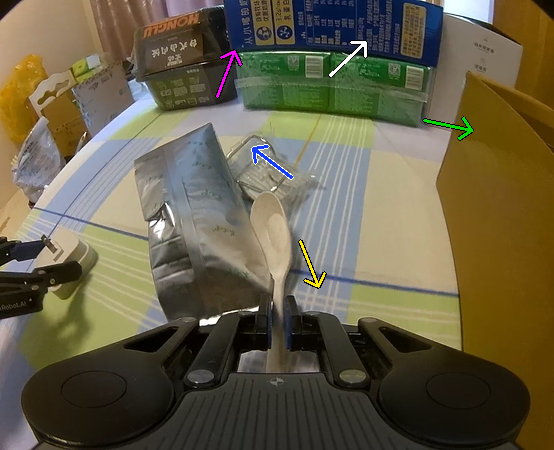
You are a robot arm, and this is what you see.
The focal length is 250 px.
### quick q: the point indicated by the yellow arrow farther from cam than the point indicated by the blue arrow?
no

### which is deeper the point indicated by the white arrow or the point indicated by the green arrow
The point indicated by the white arrow is the farther one.

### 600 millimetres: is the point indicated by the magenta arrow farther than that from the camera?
no

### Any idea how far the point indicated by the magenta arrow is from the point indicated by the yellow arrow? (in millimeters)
approx 335 millimetres

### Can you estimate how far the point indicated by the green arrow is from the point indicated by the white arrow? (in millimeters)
About 190 millimetres.

